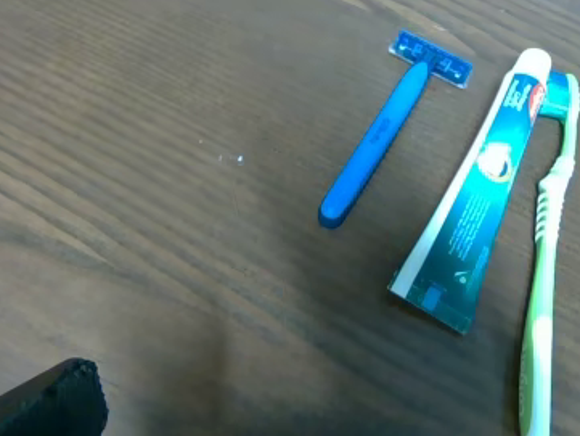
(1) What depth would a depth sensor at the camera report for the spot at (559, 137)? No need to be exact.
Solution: 243 millimetres
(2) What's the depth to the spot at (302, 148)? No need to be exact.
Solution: 228 millimetres
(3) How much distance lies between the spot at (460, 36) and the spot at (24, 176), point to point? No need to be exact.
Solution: 219 millimetres
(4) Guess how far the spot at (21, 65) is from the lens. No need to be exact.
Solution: 238 millimetres
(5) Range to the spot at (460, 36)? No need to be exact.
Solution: 271 millimetres
